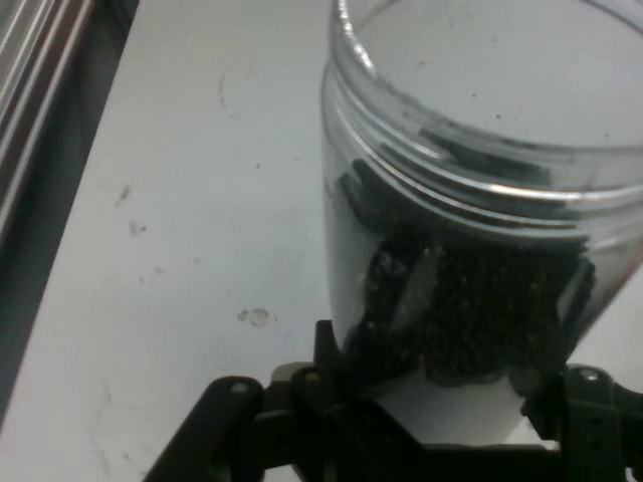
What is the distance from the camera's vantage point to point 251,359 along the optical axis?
384 millimetres

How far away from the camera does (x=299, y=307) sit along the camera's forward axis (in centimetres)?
39.8

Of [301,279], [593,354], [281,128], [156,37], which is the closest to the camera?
[593,354]

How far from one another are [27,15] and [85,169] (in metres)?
0.253

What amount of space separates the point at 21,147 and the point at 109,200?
5.43 inches

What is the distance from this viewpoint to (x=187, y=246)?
444mm

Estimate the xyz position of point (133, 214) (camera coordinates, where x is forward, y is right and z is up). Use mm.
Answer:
(470, -145, 20)

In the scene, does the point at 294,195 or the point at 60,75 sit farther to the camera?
the point at 60,75

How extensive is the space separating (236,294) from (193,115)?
175 mm

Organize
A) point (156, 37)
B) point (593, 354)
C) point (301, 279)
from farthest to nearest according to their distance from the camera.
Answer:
1. point (156, 37)
2. point (301, 279)
3. point (593, 354)

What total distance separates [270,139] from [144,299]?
15.5 cm

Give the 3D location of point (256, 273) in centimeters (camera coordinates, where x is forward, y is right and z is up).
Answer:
(41.9, -4.5, -2.3)

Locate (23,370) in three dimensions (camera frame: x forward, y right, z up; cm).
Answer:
(41.6, -20.2, -8.8)

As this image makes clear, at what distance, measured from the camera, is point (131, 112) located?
522 mm

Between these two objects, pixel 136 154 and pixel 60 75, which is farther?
pixel 60 75

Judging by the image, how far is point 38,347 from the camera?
423 mm

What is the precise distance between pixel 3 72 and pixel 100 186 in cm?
20.1

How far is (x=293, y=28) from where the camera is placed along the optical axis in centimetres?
54.0

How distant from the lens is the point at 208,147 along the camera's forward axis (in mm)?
484

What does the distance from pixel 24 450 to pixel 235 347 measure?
144 mm

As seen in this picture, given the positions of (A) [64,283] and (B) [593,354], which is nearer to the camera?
(B) [593,354]

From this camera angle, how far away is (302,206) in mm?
440

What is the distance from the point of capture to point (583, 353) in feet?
1.120
